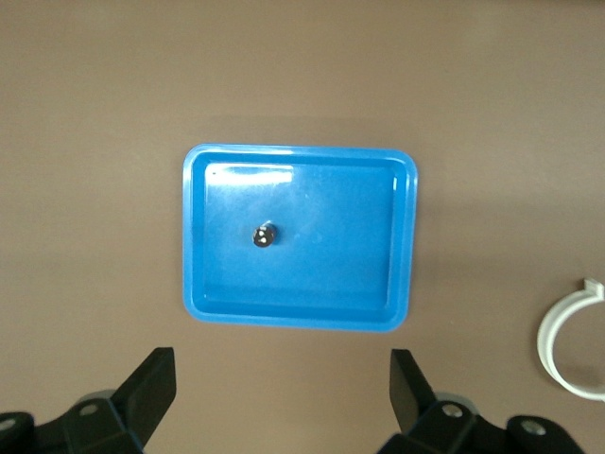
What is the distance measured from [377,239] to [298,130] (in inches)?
7.94

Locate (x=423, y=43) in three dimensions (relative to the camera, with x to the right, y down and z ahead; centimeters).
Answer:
(16.9, -26.7, 51.7)

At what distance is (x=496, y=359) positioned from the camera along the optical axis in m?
0.570

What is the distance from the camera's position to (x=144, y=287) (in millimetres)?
579

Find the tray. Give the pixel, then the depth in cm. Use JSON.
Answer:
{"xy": [298, 152], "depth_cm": 51.7}

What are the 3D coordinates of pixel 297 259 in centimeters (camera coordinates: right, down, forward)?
(-1.3, 4.4, 56.3)

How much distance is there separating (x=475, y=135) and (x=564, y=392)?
426 millimetres

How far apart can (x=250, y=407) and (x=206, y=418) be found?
7.7 cm

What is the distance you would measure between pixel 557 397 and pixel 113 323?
0.716m

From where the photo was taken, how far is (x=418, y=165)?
538 mm

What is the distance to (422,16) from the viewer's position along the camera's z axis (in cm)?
51.3

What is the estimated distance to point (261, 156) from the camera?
52.8 cm

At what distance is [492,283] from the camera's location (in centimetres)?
55.5

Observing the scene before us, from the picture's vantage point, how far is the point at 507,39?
1.680 ft

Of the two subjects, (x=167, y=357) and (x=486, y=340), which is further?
(x=486, y=340)

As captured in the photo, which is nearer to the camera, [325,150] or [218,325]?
[325,150]

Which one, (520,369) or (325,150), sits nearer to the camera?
(325,150)

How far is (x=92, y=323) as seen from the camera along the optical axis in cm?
59.1
